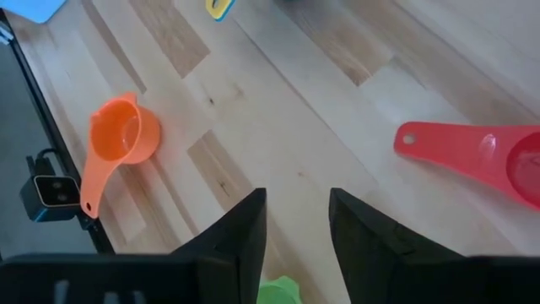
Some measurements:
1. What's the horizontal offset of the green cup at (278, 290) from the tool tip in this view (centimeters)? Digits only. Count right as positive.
-0.6
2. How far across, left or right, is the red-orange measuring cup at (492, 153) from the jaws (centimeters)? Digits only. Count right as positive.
+14.5
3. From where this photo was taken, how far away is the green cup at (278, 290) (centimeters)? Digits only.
23.0
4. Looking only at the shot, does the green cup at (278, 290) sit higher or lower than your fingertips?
lower
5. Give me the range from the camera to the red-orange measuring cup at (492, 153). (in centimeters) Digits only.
19.2
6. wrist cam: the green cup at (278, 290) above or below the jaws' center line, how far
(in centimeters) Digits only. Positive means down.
+13.4
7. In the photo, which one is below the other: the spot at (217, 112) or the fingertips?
the fingertips
